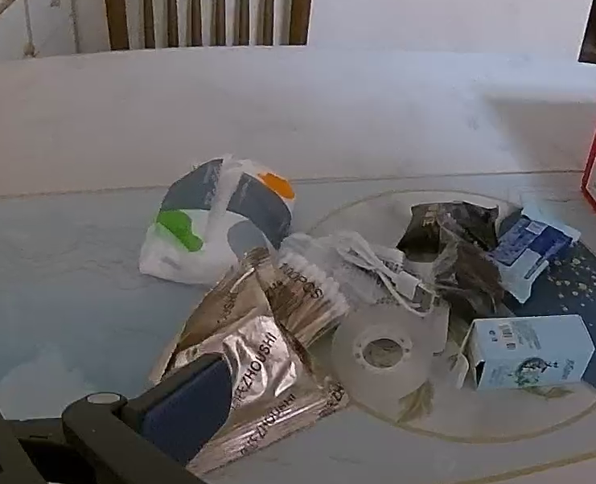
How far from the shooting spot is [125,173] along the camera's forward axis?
0.54 metres

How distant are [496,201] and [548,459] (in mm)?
267

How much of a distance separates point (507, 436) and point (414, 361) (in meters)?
0.07

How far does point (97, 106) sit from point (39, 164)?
108 millimetres

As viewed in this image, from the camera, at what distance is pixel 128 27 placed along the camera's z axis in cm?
113.4

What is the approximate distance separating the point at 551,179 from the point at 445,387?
288 millimetres

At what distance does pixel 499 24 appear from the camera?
4.600 feet

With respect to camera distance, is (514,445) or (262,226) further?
(262,226)

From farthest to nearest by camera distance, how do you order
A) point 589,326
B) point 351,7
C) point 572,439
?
point 351,7, point 589,326, point 572,439

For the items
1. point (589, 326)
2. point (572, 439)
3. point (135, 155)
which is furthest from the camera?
point (135, 155)

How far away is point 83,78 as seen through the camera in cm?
64.3

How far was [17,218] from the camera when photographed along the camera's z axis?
19.01 inches

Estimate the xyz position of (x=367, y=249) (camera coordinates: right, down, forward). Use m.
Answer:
(0.048, 0.005, 0.416)

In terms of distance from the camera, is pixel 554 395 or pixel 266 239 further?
pixel 266 239

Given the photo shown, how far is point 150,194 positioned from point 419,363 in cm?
28.0

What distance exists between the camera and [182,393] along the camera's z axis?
0.12 metres

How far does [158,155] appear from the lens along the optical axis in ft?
1.85

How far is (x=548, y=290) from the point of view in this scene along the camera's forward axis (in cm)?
43.8

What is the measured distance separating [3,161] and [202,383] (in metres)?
0.47

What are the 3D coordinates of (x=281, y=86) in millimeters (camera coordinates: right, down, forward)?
(-22, -178, 691)

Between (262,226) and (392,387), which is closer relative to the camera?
(392,387)

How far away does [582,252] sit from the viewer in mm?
474

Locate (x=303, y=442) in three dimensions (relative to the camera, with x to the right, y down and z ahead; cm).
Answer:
(0.0, 11.5, 34.0)
